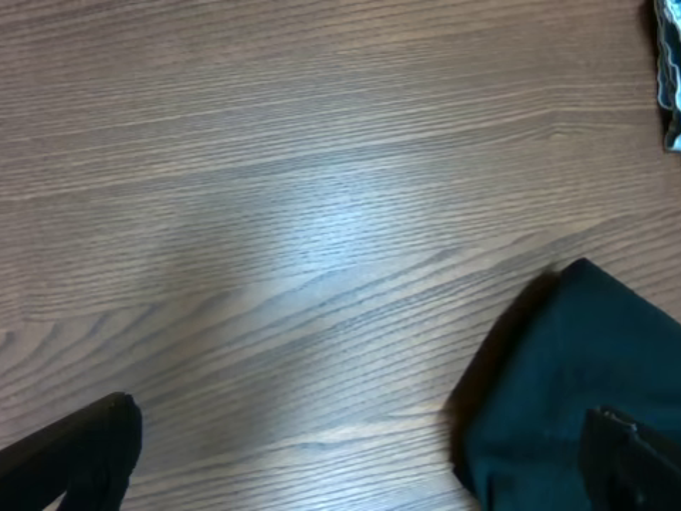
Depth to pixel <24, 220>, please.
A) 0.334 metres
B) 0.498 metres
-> A
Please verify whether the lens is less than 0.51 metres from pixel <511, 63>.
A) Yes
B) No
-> A
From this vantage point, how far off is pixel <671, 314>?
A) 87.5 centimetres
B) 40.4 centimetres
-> B
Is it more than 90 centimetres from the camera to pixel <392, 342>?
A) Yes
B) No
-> B
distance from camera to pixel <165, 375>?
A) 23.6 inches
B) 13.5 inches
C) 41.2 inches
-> B
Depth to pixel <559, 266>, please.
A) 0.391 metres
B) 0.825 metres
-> A
